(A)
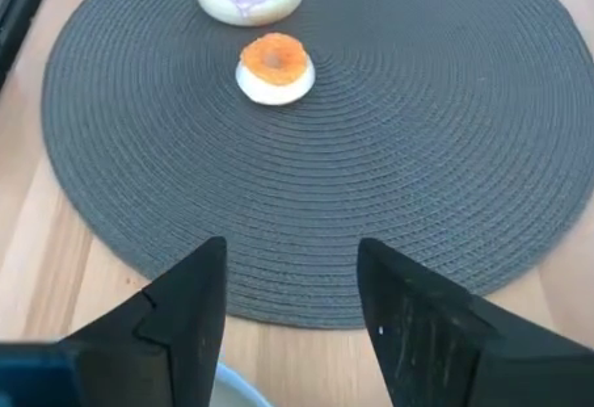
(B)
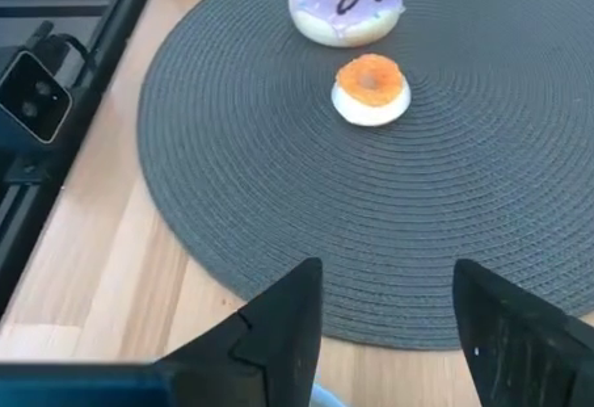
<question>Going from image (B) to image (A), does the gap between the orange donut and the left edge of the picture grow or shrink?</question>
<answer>shrink</answer>
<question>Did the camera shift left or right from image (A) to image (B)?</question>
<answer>left</answer>
